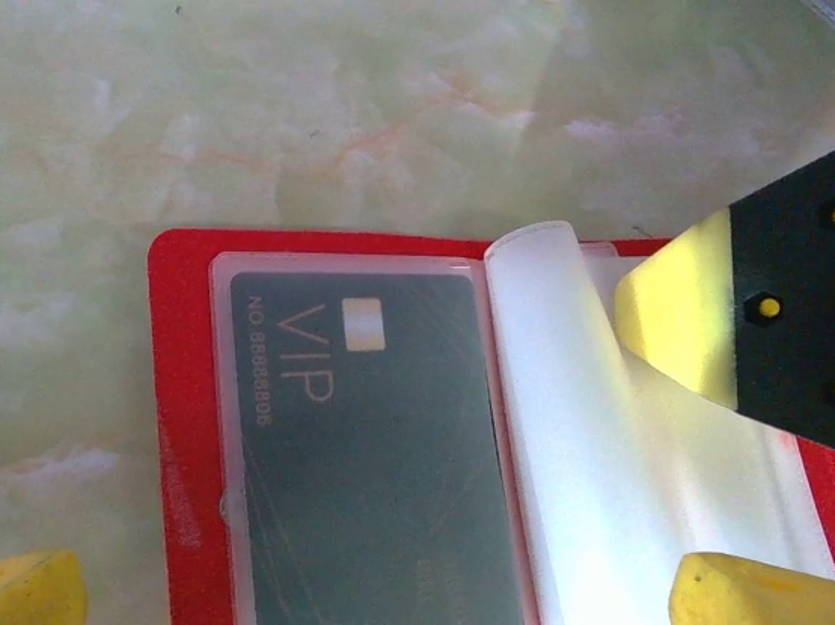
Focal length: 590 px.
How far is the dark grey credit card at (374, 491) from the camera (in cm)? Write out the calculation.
Physical span ≈ 5.3 cm
Endpoints: (247, 503), (502, 481)
Span in pixels = sqrt((502 - 247)^2 + (503 - 481)^2) = 256 px
Depth = focal length * physical span / span in pixels = 590 * 5.3 / 256 = 12.2 cm
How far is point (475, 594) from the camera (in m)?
0.118
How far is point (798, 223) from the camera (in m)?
0.094
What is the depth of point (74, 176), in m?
0.126
